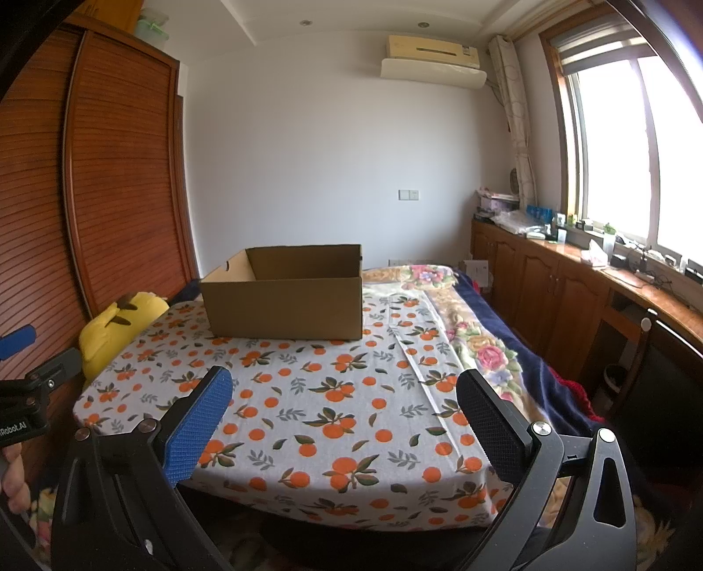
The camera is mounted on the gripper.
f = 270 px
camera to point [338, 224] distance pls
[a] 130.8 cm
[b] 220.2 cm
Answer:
b
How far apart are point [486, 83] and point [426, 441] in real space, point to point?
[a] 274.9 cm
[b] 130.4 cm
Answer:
a
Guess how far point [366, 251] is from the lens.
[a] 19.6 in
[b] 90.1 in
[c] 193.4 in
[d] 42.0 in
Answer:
b
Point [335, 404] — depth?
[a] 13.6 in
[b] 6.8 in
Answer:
a
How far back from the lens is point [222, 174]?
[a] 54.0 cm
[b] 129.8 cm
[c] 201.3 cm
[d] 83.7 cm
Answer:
c
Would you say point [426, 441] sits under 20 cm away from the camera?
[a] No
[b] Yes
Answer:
a
